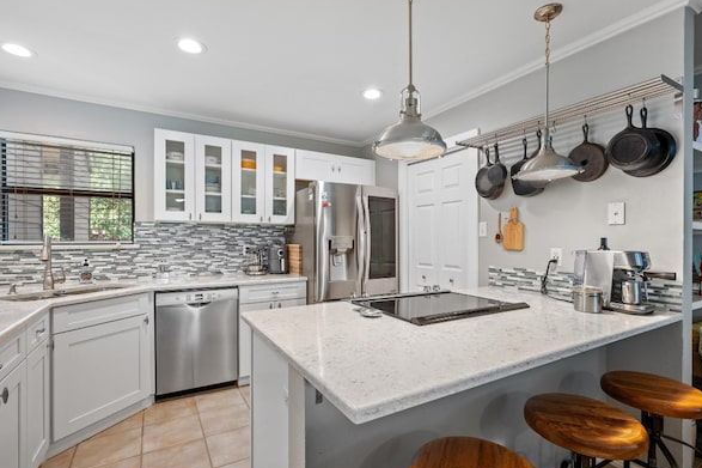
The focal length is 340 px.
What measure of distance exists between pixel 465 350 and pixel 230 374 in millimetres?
2413

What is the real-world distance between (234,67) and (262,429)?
221 cm

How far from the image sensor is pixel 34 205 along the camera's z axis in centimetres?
269

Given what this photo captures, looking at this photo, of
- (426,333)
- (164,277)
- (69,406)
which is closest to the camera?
(426,333)

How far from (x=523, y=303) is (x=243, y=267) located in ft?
8.69

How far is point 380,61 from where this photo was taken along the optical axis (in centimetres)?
230

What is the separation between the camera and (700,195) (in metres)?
2.02

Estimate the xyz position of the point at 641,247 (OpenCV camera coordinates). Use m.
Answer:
(1.51, 0.07, 1.77)

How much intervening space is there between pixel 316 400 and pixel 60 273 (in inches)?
106

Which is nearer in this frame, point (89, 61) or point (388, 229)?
point (89, 61)

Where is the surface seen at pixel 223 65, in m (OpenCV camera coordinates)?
(-0.86, -1.13, 2.35)

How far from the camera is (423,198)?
10.7 ft

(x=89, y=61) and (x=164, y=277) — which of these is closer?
(x=89, y=61)

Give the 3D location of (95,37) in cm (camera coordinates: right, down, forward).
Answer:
(-147, -112, 202)

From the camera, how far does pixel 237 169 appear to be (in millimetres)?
3228

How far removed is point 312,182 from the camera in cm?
322

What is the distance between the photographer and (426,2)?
1.73 m

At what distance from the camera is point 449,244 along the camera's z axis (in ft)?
9.73

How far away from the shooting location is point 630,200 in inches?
71.4

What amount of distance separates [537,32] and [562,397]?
6.28 feet

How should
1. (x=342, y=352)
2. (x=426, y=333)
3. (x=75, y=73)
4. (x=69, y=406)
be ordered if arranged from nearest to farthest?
(x=342, y=352)
(x=426, y=333)
(x=69, y=406)
(x=75, y=73)

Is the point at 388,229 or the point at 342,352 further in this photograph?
the point at 388,229

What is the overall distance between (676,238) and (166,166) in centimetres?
348
